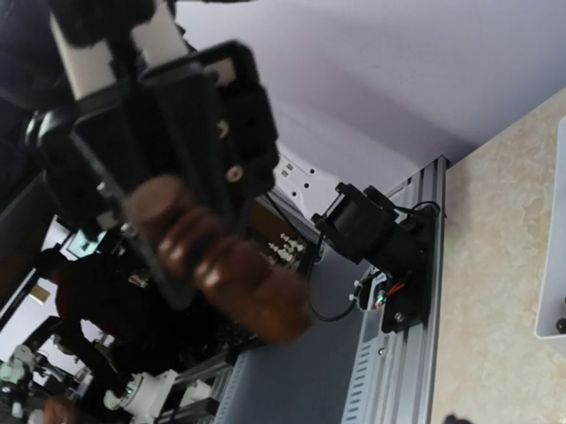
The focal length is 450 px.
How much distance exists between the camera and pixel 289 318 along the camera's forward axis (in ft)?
0.308

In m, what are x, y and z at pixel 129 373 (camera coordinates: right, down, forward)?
(-0.384, 0.415, 1.093)

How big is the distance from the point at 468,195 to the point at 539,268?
0.648 ft

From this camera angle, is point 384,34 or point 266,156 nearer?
point 266,156

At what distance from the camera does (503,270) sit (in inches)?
17.38

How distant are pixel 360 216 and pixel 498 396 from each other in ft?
0.803

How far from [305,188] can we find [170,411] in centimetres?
70.7

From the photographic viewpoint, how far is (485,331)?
0.412 metres

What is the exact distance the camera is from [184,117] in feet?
0.496

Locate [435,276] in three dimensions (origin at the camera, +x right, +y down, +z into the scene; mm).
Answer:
(193, 79, 535)

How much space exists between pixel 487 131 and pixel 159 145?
0.604 m

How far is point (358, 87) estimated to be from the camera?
0.681m

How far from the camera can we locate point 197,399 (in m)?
0.904

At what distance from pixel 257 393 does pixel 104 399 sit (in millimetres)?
530

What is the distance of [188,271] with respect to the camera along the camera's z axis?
0.102m

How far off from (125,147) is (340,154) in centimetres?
66.8

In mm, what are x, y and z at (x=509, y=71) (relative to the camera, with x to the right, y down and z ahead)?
(320, -194, 569)

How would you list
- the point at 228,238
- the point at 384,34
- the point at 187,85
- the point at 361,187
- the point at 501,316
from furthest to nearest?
1. the point at 361,187
2. the point at 384,34
3. the point at 501,316
4. the point at 187,85
5. the point at 228,238

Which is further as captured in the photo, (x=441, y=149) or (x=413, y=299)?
(x=441, y=149)

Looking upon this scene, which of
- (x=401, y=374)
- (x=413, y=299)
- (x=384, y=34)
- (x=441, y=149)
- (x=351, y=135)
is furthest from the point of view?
(x=351, y=135)

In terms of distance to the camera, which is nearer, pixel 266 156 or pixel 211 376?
pixel 266 156

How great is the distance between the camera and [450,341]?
446 millimetres

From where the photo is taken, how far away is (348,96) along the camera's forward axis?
2.295ft
